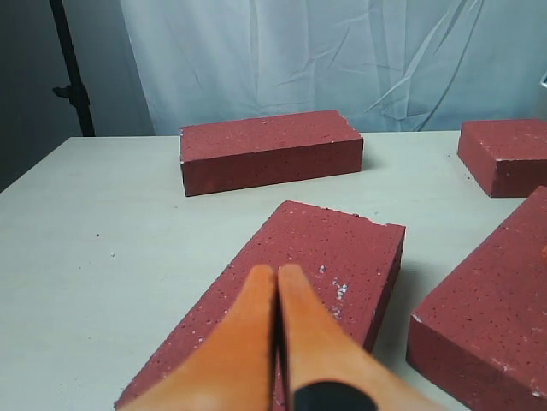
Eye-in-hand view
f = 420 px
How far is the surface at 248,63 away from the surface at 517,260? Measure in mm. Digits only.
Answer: 513
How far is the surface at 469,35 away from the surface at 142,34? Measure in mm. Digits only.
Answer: 516
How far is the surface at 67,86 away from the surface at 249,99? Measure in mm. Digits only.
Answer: 326
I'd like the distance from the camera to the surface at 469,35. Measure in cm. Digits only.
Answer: 64.6
